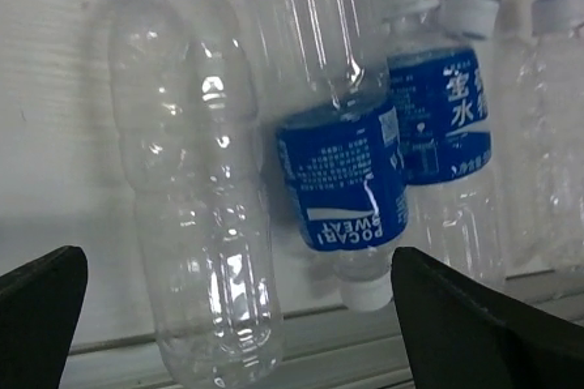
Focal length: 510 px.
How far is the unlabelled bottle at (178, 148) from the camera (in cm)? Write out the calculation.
True size ≈ 5.7 cm
Opposite edges: (122, 155), (253, 140)
Size in the image = √((253 - 122)² + (155 - 140)²) = 132 px
Depth = focal length · true size / size in the image = 510 · 5.7 / 132 = 22.0 cm
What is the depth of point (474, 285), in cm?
10.6
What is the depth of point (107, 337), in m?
0.256
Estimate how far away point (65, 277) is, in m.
0.135
